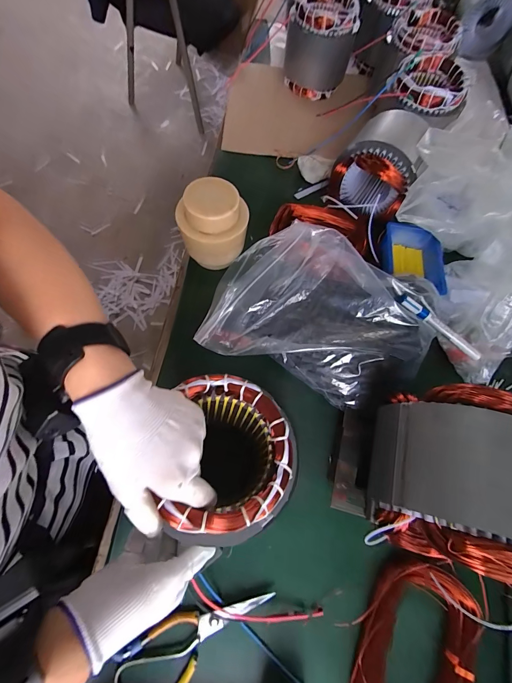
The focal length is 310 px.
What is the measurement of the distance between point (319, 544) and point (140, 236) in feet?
5.42

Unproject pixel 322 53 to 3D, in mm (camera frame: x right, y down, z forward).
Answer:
(200, -865, 926)

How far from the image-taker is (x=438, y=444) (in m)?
0.30

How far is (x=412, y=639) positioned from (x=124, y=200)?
6.639 feet

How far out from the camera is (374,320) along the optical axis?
42.8 centimetres

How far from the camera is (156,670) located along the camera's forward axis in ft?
1.14

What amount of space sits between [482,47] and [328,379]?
127.8cm

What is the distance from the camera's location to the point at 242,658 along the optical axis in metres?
0.36

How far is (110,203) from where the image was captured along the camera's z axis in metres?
1.75

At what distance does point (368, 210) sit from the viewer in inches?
23.71

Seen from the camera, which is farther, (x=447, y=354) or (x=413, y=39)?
(x=413, y=39)

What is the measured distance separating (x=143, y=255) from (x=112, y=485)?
154.2cm

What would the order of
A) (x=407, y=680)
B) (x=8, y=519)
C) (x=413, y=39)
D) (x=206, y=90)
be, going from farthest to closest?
(x=206, y=90)
(x=413, y=39)
(x=407, y=680)
(x=8, y=519)

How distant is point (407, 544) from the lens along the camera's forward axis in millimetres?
348

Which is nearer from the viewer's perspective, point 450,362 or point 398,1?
point 450,362

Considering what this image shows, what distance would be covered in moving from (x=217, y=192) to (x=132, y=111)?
7.890ft

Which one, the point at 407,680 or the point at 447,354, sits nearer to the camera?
the point at 407,680

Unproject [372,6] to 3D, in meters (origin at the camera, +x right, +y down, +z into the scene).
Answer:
(0.294, -0.843, 0.777)

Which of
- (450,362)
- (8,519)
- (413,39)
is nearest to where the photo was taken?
(8,519)

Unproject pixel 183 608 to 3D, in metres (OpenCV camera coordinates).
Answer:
(-0.086, 0.317, 0.367)

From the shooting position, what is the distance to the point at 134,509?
0.24m

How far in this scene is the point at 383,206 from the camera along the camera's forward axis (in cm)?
58.8

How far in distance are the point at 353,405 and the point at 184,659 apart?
0.36 m
